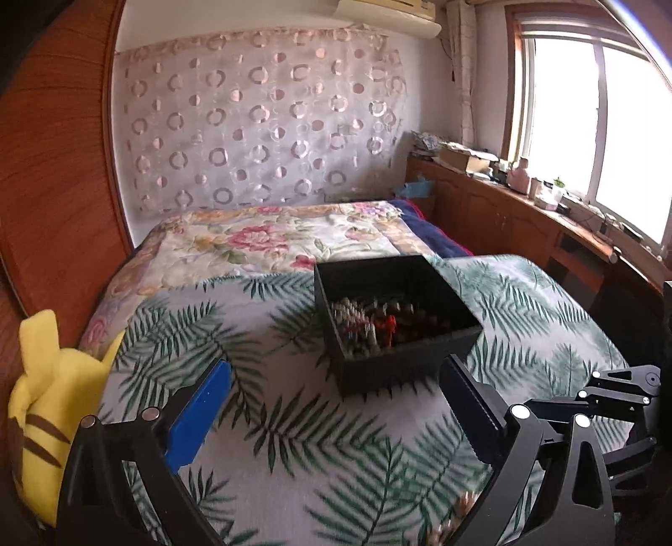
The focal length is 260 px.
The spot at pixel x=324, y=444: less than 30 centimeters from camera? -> yes
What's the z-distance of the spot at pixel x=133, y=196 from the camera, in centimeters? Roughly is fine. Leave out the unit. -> 151
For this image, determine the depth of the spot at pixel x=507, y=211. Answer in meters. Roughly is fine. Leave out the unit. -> 1.21
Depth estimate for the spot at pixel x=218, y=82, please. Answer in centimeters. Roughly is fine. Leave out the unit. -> 128
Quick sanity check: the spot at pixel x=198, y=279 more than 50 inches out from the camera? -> no
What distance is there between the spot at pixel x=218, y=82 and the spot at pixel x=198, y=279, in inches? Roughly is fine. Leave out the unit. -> 62
